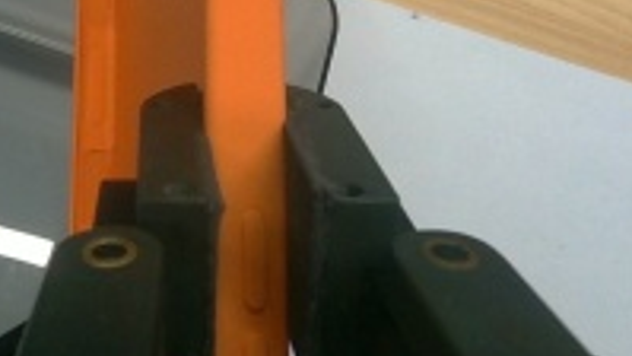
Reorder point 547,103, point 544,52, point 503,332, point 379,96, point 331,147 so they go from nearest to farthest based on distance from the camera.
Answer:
1. point 503,332
2. point 331,147
3. point 379,96
4. point 547,103
5. point 544,52

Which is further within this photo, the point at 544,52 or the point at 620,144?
the point at 544,52

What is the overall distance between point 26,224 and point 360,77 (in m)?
0.151

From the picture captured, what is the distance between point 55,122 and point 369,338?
0.203 metres

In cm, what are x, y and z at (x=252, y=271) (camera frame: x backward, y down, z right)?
(-9.0, 1.2, -0.8)

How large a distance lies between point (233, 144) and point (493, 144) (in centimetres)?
23.7

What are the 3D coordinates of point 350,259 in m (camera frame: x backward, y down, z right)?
(-0.078, 0.009, 0.003)

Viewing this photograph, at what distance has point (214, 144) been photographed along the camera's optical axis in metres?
0.090

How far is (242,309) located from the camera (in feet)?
0.292

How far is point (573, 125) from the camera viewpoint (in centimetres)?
32.9

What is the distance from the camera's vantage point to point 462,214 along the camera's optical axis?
0.297 meters

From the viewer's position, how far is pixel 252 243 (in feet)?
0.297

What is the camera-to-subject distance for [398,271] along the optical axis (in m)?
0.072

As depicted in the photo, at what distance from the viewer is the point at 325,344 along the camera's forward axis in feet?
0.267

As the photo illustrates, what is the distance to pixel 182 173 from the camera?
8.0 centimetres

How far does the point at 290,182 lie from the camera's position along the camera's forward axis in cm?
9.0

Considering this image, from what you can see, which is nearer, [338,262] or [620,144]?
[338,262]

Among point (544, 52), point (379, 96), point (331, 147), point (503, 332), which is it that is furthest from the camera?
point (544, 52)

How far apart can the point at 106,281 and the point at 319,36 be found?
138 mm

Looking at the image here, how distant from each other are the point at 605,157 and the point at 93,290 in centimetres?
30.2

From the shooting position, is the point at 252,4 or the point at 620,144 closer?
the point at 252,4

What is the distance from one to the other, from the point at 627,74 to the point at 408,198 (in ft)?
0.519

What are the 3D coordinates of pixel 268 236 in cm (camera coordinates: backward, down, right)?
(-9.1, 0.8, -0.6)
